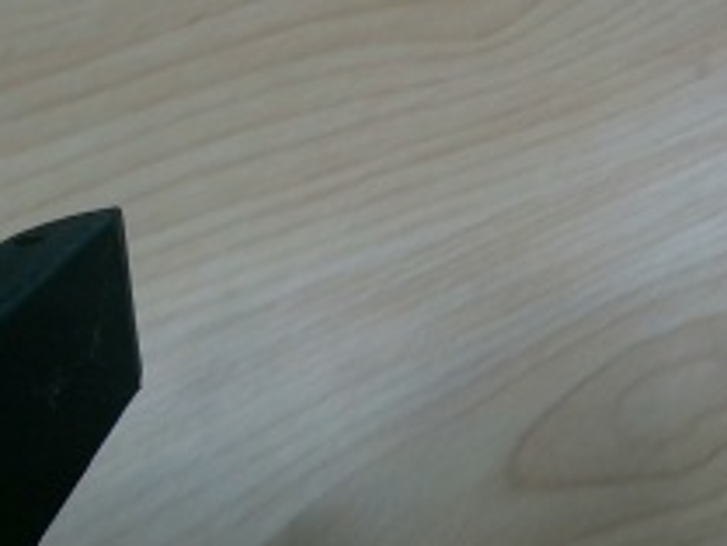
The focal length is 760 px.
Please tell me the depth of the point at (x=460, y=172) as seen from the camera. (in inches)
About 6.2 inches.
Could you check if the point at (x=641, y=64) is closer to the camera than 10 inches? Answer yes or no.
Yes.
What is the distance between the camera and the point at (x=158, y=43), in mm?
About 188 millimetres.
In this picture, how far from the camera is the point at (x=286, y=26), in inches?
About 7.3 inches.
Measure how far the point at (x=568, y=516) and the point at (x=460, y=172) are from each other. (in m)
About 0.071 metres.
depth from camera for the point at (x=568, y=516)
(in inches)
About 4.8 inches.
